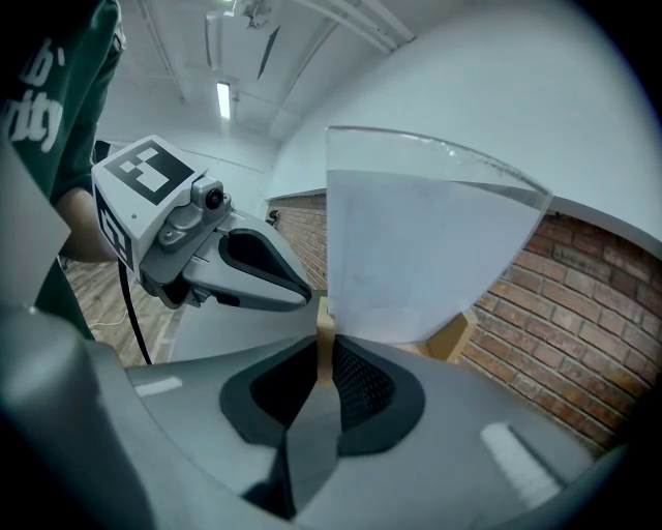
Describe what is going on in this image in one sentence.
A gripper in the foreground holds a wooden piece beside an upright clear panel, while a person in a green top is next to a second gripper with black-and-white markers on the left.
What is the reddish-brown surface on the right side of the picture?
a brick wall
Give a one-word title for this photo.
Robotics
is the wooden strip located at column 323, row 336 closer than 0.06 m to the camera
no
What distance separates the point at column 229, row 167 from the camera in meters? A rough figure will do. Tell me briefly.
It's about 3.1 m away.
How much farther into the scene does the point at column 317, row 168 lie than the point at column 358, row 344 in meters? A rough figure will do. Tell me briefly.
It's 1.3 m deeper.
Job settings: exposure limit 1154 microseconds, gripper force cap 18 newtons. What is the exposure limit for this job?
1154 microseconds
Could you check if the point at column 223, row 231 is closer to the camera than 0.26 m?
yes
